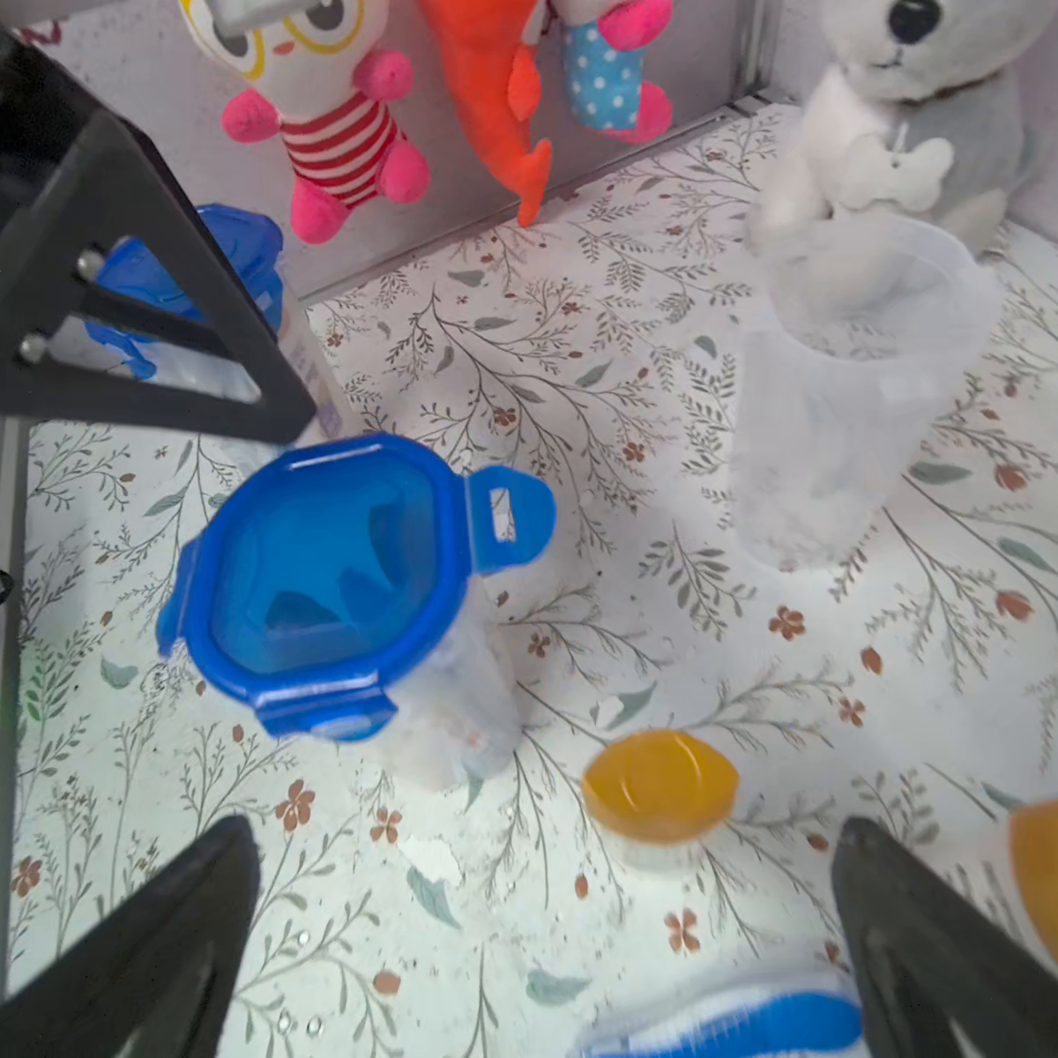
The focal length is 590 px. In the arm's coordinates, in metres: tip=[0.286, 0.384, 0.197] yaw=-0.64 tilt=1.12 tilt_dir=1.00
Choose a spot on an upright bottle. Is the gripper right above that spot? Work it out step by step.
Upright bottle: at (659, 797)
Going straight down, the gripper lands at: (605, 940)
Gap right in the image ≈ 0.020 m
Gap up in the image ≈ 0.021 m
Image right, in the arm's axes = (cos(yaw), sin(yaw)) = (cos(-0.64), sin(-0.64)) = (0.802, -0.597)
Image up, in the arm's axes = (-sin(yaw), cos(yaw)) = (0.597, 0.802)
Move = gap right × image right + gap up × image up = 0.020 × (0.802, -0.597) + 0.021 × (0.597, 0.802) = (0.029, 0.005) m
New position = tip + move = (0.286, 0.384) + (0.029, 0.005) = (0.315, 0.389) m
Length of the move = √(0.029² + 0.005²) = 0.029 m
Lined up (within 0.02 m)? 0.029 ≥ 0.02, so no
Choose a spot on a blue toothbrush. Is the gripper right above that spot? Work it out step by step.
Blue toothbrush: at (725, 1023)
Going straight down, the gripper lands at: (605, 940)
Gap right in the image ≈ 0.041 m
Gap up in the image ≈ -0.023 m
Image right, in the arm's axes = (cos(yaw), sin(yaw)) = (cos(-0.64), sin(-0.64)) = (0.802, -0.597)
Image up, in the arm's axes = (-sin(yaw), cos(yaw)) = (0.597, 0.802)
Move = gap right × image right + gap up × image up = 0.041 × (0.802, -0.597) + (-0.023) × (0.597, 0.802) = (0.019, -0.043) m
New position = tip + move = (0.286, 0.384) + (0.019, -0.043) = (0.305, 0.341) m
Length of the move = √(0.019² + (-0.043)²) = 0.047 m
Lined up (within 0.02 m)? 0.047 ≥ 0.02, so no
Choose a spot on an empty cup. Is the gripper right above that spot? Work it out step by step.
Empty cup: at (844, 386)
Going straight down, the gripper lands at: (605, 940)
Gap right in the image ≈ 0.094 m
Gap up in the image ≈ 0.137 m
Image right, in the arm's axes = (cos(yaw), sin(yaw)) = (cos(-0.64), sin(-0.64)) = (0.802, -0.597)
Image up, in the arm's axes = (-sin(yaw), cos(yaw)) = (0.597, 0.802)
Move = gap right × image right + gap up × image up = 0.094 × (0.802, -0.597) + 0.137 × (0.597, 0.802) = (0.157, 0.054) m
New position = tip + move = (0.286, 0.384) + (0.157, 0.054) = (0.443, 0.438) m
Length of the move = √(0.157² + 0.054²) = 0.166 m
Lined up (within 0.02 m)? 0.166 ≥ 0.02, so no
